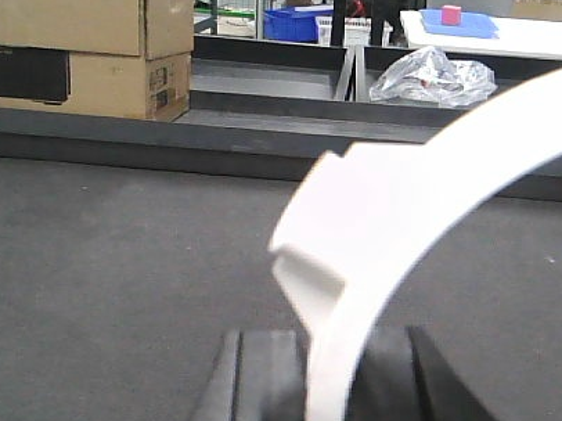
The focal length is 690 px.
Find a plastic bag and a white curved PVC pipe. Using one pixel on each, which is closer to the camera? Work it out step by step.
Plastic bag: at (425, 76), depth ≈ 165.8 cm
White curved PVC pipe: at (370, 209), depth ≈ 9.4 cm
Compare the depths: 9.4 < 165.8
Answer: white curved PVC pipe
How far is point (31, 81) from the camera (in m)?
0.992
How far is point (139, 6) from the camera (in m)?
0.948
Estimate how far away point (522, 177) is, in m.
0.968
